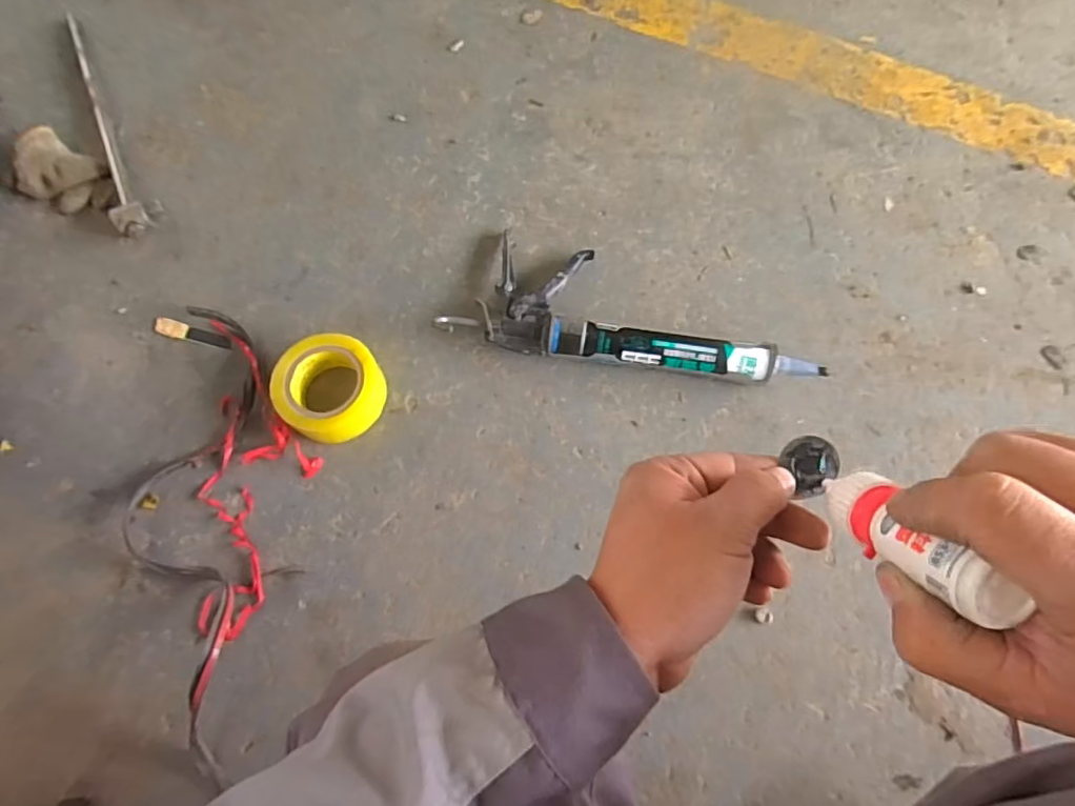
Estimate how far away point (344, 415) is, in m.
0.64
